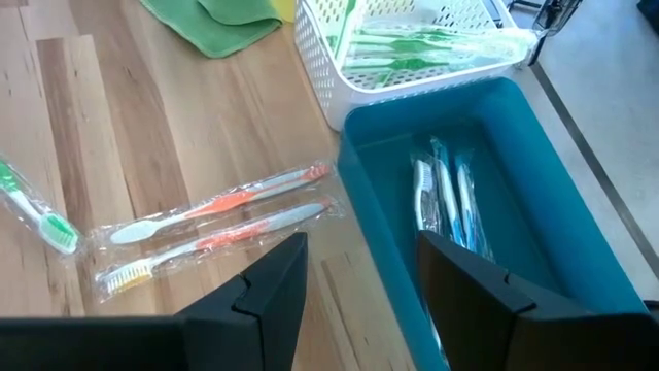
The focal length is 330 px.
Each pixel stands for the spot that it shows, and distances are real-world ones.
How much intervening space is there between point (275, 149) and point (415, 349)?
210 mm

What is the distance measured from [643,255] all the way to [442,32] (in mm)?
1739

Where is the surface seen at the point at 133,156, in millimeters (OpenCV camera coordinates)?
(-172, -25, 281)

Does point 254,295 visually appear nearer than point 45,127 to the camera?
Yes

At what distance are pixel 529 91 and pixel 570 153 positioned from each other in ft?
1.138

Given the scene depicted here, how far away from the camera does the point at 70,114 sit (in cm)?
28.1

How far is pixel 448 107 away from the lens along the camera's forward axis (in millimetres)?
325

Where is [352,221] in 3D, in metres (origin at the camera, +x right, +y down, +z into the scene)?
(0.015, 0.033, 0.305)

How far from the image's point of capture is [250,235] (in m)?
0.281

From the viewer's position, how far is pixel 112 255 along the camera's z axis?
0.253 metres

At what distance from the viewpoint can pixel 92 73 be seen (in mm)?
296

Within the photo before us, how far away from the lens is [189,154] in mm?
293

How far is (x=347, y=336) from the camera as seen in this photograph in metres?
0.272

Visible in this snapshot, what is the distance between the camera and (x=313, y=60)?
1.009 feet

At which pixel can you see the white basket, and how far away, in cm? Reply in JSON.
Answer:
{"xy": [320, 62], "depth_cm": 28.9}

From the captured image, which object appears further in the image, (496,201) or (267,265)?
(496,201)

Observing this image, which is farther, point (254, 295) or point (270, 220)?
point (270, 220)

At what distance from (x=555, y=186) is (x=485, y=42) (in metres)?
0.146
